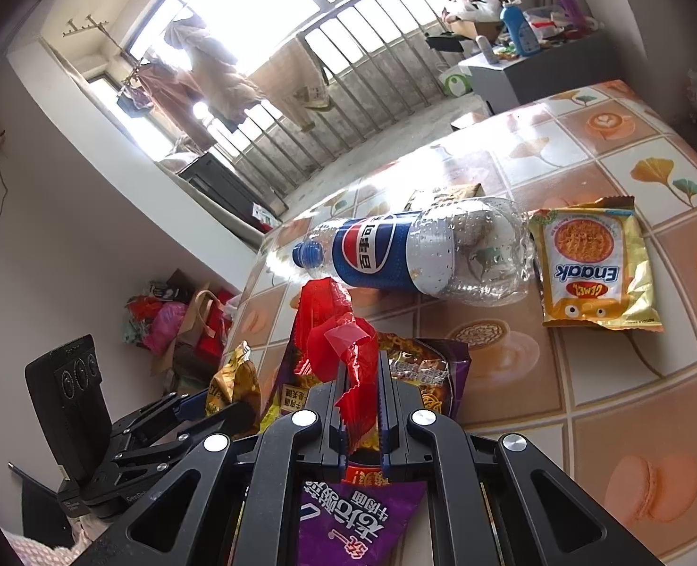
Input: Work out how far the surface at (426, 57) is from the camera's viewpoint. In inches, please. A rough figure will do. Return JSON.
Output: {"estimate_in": 62}
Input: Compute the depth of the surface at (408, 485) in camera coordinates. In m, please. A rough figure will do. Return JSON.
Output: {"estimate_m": 0.13}
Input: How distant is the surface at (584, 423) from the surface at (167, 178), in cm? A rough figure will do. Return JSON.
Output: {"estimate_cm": 163}
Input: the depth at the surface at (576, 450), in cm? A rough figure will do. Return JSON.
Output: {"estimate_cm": 9}
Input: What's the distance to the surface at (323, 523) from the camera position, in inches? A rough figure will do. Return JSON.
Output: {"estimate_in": 6}
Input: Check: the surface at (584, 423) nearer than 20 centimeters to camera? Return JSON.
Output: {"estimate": true}
